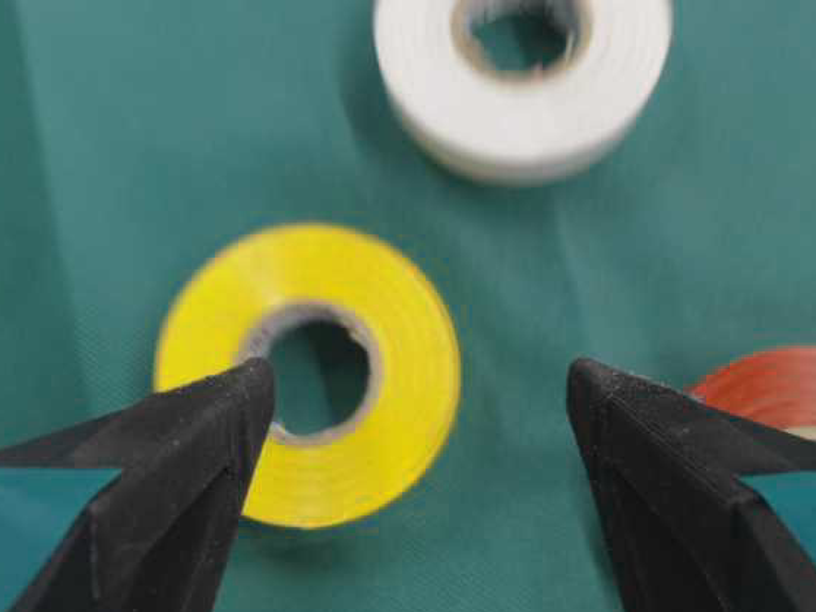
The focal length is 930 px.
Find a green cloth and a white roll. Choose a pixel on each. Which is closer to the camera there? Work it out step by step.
Green cloth: pixel (127, 135), depth ≈ 26.5 cm
White roll: pixel (534, 128), depth ≈ 23.8 cm
Compare the depths: 23.8 < 26.5
Answer: white roll
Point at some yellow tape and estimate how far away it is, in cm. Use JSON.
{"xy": [325, 479], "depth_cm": 22.3}
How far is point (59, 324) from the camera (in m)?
0.26
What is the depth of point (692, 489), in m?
0.10
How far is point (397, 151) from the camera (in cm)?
25.9
